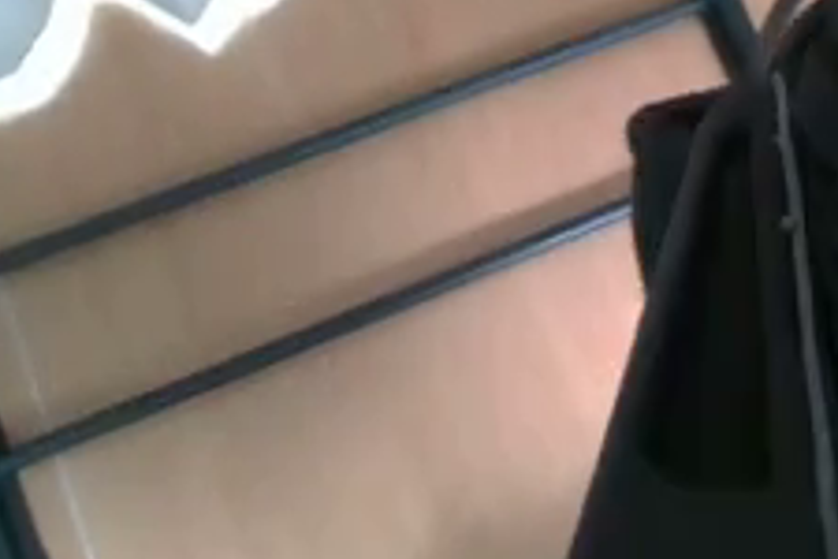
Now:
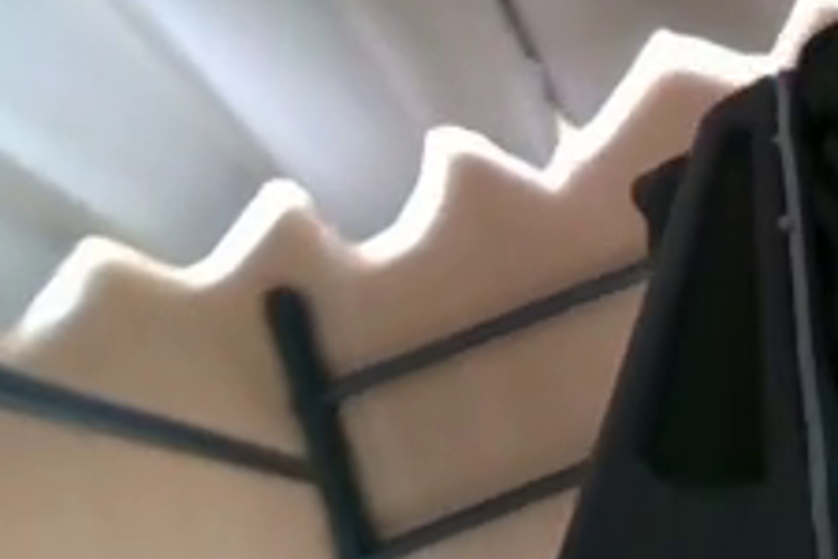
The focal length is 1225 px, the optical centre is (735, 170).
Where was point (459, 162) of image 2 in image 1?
[99, 10]
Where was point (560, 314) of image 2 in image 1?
[224, 194]
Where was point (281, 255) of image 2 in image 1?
out of view
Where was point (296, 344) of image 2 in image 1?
out of view
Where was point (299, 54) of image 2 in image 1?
out of view
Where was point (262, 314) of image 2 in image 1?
out of view
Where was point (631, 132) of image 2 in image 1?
out of view
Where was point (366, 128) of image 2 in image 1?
out of view
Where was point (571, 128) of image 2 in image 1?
out of view
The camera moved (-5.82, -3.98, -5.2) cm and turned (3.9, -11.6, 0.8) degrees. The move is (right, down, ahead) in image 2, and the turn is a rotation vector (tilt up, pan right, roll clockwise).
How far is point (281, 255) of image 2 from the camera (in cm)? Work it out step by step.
Same point in image 1: out of view, so can't triangulate
Estimated depth: about 131.0 cm
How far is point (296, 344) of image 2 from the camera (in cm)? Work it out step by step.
Same point in image 1: out of view, so can't triangulate
Estimated depth: about 125.6 cm
